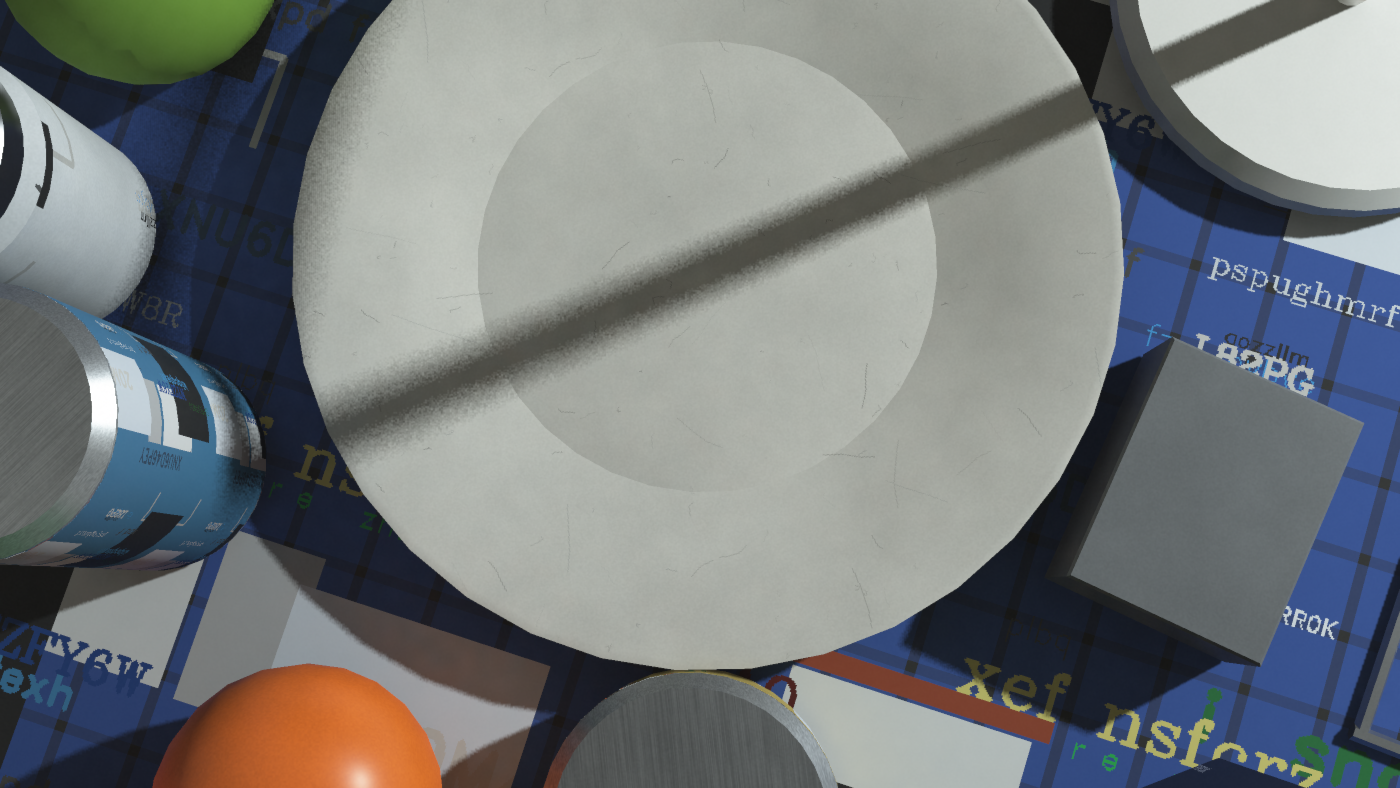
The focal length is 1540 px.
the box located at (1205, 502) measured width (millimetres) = 63
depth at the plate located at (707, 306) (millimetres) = 474
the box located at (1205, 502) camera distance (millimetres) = 433
